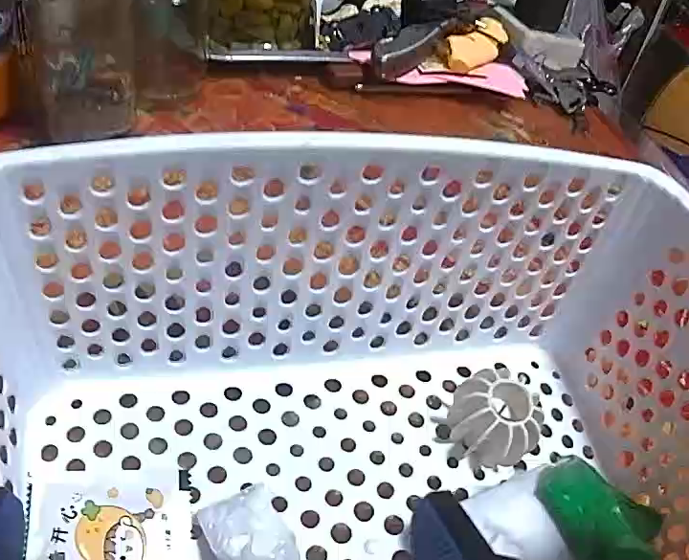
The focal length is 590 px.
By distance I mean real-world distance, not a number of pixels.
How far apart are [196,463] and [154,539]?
0.04 metres

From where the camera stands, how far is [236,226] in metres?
0.21

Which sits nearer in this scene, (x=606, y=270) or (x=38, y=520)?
(x=38, y=520)

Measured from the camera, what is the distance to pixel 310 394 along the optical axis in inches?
10.25

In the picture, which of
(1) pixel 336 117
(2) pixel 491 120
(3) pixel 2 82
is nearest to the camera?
(3) pixel 2 82

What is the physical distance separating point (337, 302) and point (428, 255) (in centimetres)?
4.4

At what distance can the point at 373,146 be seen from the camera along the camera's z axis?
200mm

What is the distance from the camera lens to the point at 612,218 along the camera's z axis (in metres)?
0.25

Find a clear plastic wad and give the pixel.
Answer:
(248,545)

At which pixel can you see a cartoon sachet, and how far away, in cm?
(109, 557), 18.7 cm

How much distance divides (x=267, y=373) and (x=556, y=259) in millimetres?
147

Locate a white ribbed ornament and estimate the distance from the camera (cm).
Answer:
(497,418), 23.9 cm

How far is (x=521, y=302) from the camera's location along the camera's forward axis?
28.4cm

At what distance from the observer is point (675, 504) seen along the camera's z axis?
0.747ft

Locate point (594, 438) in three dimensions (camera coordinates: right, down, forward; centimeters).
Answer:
(13.4, 7.8, 28.1)

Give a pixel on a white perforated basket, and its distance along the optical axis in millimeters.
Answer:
(281, 165), 195 millimeters

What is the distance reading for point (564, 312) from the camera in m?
0.29

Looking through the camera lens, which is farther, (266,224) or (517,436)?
(517,436)

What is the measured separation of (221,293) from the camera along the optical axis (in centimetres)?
23.0

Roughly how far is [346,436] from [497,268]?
0.332ft

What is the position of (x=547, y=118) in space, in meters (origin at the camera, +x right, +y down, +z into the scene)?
(0.197, -0.153, 0.522)

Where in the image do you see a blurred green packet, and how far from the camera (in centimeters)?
(597, 514), 20.1 centimeters
